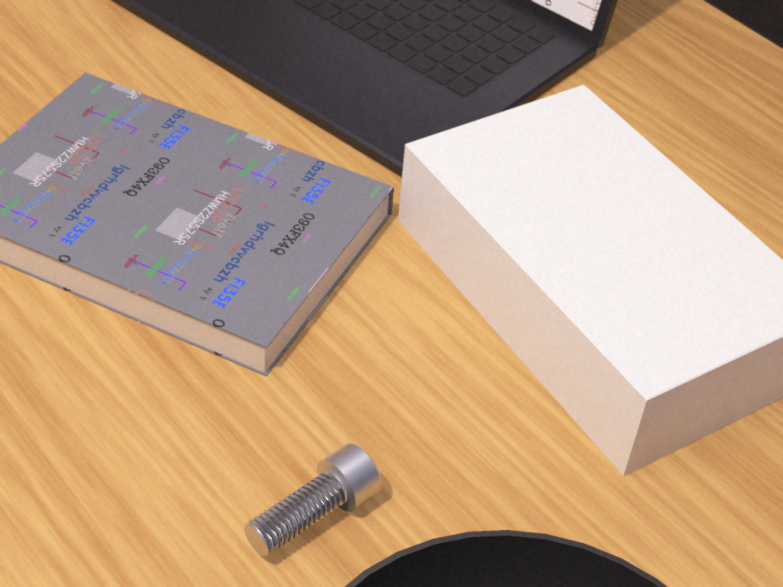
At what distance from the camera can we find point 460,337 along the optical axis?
0.789 m

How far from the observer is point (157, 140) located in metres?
0.862

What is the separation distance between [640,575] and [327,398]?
0.232 metres

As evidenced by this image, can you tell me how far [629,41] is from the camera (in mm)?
1025

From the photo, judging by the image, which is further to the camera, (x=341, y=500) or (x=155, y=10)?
(x=155, y=10)

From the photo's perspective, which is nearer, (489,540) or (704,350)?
(489,540)

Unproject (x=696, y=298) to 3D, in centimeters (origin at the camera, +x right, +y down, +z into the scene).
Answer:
(16.8, 0.3, 73.2)

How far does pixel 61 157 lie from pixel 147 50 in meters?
0.164

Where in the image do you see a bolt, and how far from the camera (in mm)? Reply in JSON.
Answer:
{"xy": [317, 498], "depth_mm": 671}

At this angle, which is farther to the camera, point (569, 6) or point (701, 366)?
point (569, 6)

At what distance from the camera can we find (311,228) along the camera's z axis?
81.2 cm

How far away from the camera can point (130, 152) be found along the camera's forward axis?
0.852 metres

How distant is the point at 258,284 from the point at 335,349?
0.059 meters

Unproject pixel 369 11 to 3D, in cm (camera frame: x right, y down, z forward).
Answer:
(-1.6, -21.4, 100.7)

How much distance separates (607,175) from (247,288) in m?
0.228

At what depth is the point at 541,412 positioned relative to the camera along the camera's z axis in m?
0.751

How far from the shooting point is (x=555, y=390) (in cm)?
75.5

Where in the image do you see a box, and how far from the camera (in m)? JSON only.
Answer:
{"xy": [602, 271], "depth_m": 0.743}

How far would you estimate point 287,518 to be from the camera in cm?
66.0
